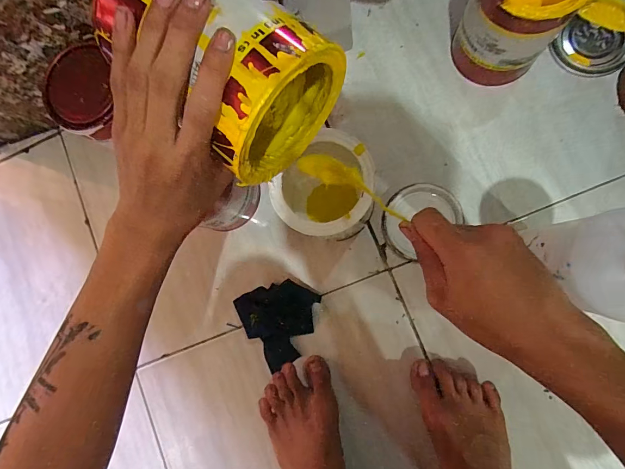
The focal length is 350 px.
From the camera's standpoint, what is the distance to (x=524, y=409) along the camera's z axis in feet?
1.453

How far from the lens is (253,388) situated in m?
0.494

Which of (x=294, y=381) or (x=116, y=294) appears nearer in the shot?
(x=116, y=294)

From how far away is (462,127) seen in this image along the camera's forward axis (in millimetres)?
472

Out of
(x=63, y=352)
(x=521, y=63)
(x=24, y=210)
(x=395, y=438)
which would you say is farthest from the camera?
(x=24, y=210)

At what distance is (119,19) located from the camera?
0.673ft

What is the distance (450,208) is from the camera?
45.9 cm

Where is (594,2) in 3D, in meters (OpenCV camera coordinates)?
(0.361, -0.297, 0.448)

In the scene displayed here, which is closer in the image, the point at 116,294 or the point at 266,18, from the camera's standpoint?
the point at 266,18

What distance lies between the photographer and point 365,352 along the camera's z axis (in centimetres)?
47.9

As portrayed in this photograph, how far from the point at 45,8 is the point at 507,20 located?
1.552 ft

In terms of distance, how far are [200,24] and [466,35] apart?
352 millimetres

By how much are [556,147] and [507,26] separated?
0.181 metres

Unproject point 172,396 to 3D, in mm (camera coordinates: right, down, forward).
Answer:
(-203, 235, 507)

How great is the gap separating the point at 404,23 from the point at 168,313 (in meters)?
0.538

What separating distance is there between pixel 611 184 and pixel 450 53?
0.874 feet

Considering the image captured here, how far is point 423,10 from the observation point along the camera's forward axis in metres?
0.489

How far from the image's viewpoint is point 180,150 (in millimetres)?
219

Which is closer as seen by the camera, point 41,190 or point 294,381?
point 294,381

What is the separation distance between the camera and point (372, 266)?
481 millimetres

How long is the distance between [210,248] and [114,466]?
1.143 ft

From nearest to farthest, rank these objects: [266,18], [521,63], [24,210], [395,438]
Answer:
[266,18], [521,63], [395,438], [24,210]

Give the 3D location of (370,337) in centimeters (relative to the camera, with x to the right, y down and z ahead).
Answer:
(8.0, 14.1, 47.9)
